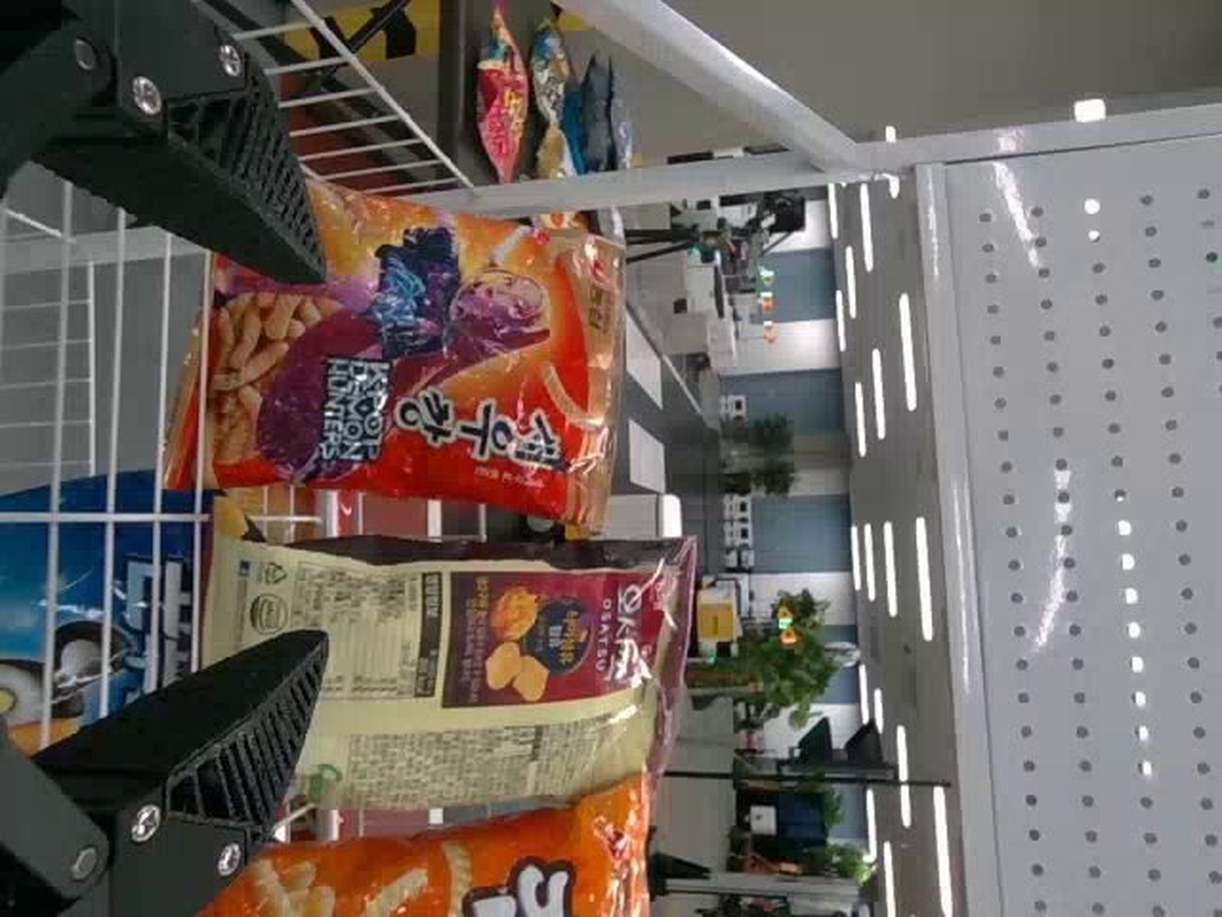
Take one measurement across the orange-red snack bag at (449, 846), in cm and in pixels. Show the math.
True size ≈ 17.6 cm
Endpoints: (283, 846), (644, 846)
Size in pixels = 644 - 283 = 361 px
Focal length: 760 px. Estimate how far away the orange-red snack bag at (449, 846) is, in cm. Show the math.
Distance = focal length · true size / size in pixels = 760 · 17.6 / 361 = 37.1 cm
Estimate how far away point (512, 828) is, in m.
0.369
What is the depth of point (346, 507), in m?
0.470
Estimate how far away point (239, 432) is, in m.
0.353
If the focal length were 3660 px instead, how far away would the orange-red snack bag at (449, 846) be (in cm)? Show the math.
Distance = focal length · true size / size in pixels = 3660 · 17.6 / 361 = 178.4 cm
